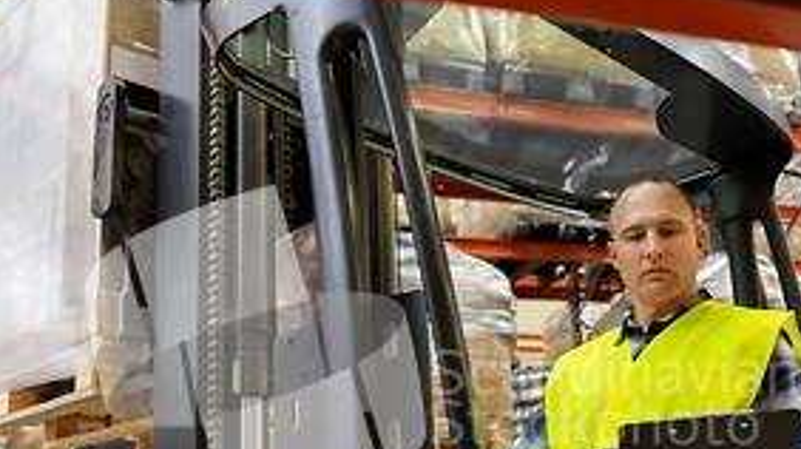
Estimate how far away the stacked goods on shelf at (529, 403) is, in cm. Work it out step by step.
Edges: (534, 365), (517, 436)
Real span ≈ 40.7 cm
Span in pixels = sqrt((534 - 517)^2 + (436 - 365)^2) = 73 px
Focal length ≈ 940 px
Distance from the camera = focal length * real span / span in pixels = 940 * 40.7 / 73 = 524.1 cm
